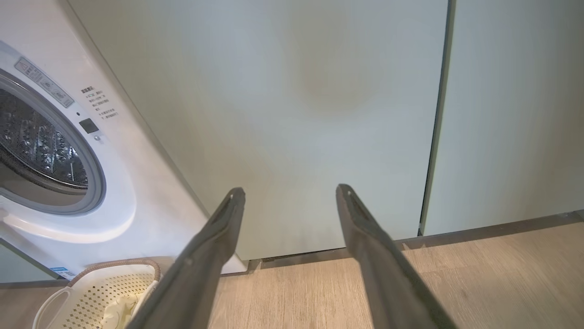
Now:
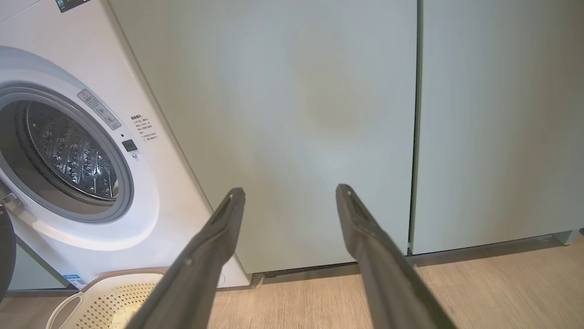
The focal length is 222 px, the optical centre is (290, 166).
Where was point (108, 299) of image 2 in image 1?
[99, 291]
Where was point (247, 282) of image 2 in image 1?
[244, 268]
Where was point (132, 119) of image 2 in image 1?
[83, 92]
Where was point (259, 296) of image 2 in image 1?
[258, 282]
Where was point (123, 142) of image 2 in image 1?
[81, 122]
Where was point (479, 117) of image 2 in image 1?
[517, 77]
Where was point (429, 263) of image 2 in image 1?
[439, 243]
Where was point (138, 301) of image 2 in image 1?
[131, 291]
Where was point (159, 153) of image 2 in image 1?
[123, 134]
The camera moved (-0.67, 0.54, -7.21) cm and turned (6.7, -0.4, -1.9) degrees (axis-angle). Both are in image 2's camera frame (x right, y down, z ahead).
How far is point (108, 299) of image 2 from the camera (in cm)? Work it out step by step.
Same point in image 1: (99, 291)
Lens distortion: too large to triangulate
Depth ≈ 61.8 cm
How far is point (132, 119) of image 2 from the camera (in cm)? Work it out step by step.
Same point in image 1: (83, 92)
Lens distortion: too large to triangulate
Depth ≈ 37.3 cm
